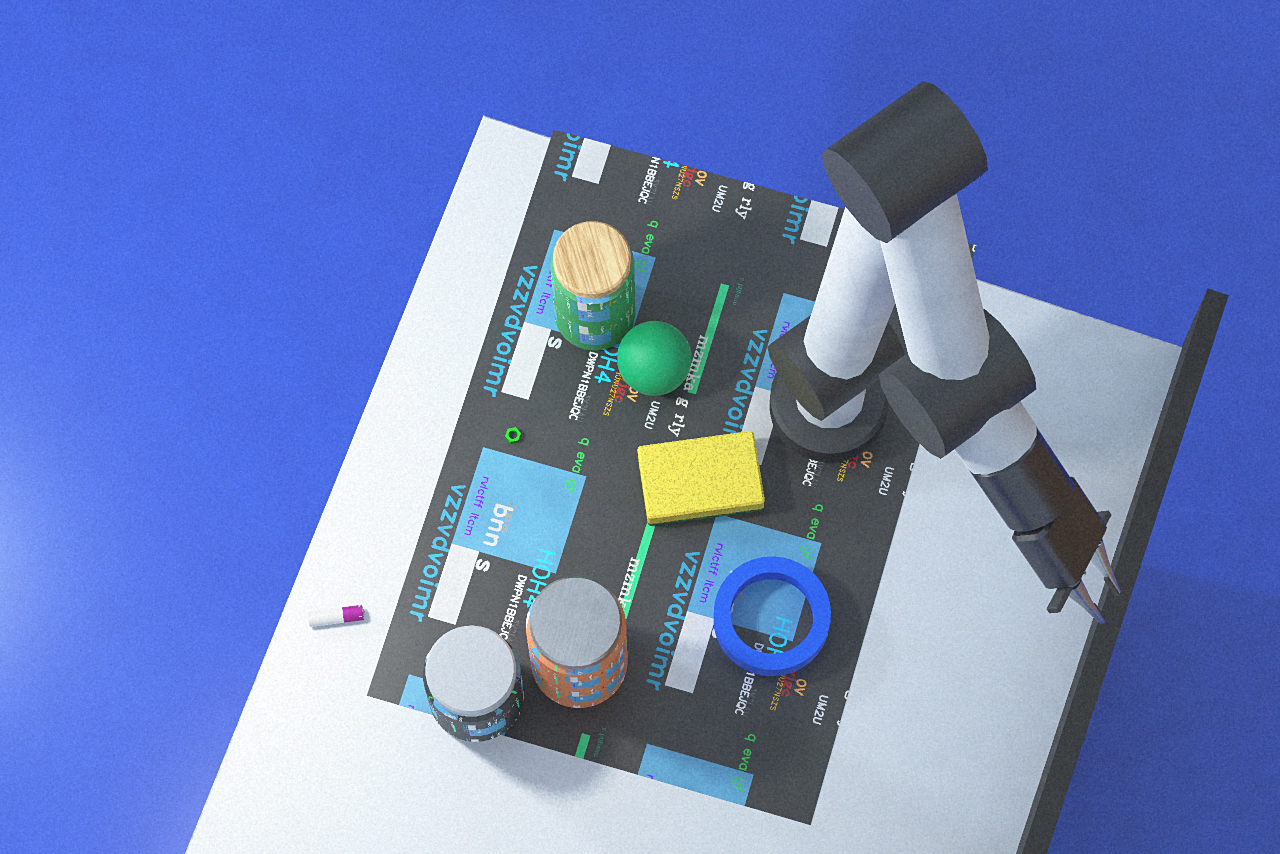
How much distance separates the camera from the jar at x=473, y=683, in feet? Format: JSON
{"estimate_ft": 9.7}

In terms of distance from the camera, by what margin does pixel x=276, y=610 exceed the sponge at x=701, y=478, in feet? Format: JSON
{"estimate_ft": 2.5}

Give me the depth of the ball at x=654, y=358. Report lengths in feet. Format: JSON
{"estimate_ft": 10.1}

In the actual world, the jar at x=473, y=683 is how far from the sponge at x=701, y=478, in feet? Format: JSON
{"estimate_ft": 1.0}

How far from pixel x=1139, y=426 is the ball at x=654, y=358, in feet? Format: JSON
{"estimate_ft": 1.5}

